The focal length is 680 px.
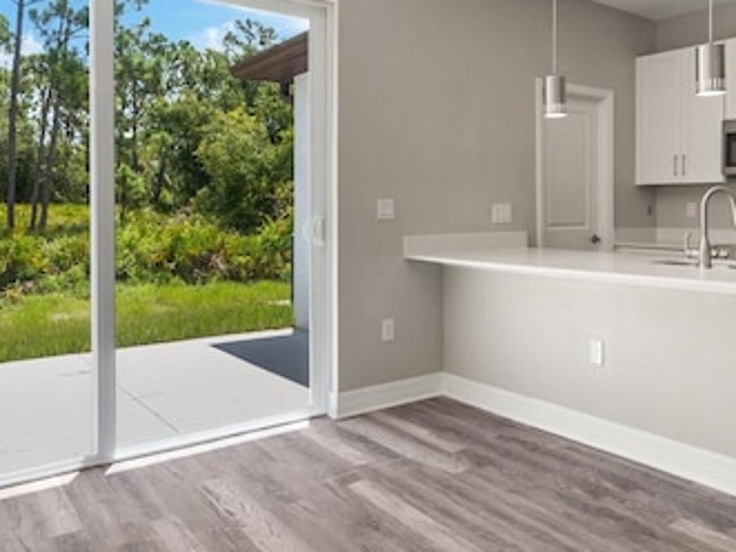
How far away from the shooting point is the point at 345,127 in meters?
3.64

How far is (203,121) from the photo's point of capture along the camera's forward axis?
3.37 meters

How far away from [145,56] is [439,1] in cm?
177

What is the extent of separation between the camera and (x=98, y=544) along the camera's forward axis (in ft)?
8.16

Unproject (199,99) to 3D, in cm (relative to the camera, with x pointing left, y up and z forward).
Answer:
(82, 88, 335)

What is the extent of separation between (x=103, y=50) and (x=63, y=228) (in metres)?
0.81

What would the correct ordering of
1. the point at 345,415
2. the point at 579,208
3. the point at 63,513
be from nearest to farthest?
the point at 63,513 → the point at 345,415 → the point at 579,208

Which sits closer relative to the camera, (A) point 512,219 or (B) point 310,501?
(B) point 310,501

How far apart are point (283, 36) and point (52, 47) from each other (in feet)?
3.72

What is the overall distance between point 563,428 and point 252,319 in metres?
1.69

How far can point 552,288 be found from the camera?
11.3ft

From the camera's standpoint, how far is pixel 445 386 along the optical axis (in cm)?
420

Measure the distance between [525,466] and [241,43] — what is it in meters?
2.47

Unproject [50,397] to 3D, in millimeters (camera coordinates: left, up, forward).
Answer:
(1413, -527, 3206)

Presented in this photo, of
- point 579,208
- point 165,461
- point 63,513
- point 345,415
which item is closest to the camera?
point 63,513

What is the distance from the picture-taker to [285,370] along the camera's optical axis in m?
3.96

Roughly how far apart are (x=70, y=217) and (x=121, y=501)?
121 centimetres

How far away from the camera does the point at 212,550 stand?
242 centimetres

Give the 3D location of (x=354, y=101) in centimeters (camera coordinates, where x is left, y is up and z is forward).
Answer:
(7, 96, 366)

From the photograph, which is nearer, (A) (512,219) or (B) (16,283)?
(B) (16,283)

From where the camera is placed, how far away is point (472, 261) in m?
3.53

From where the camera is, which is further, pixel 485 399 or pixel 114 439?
pixel 485 399

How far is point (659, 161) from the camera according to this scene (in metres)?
4.97
